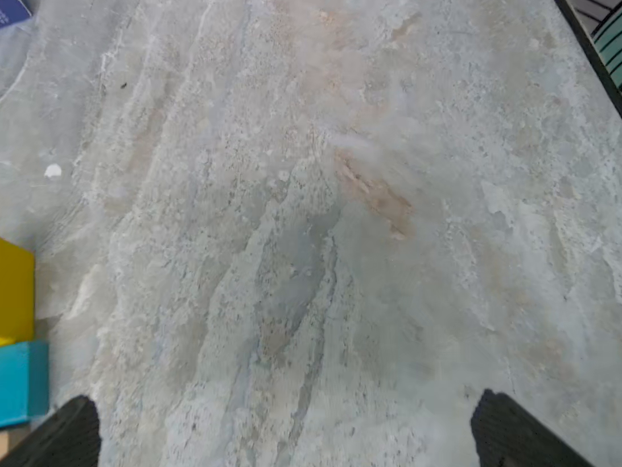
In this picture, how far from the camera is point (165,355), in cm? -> That's 17.3 cm.
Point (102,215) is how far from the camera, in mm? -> That's 192 mm.
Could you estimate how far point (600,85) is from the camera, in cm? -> Around 26.6 cm.
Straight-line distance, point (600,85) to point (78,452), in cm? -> I'd say 33.1 cm.
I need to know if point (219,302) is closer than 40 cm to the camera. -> Yes
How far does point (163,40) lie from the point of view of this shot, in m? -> Its depth is about 0.234 m.
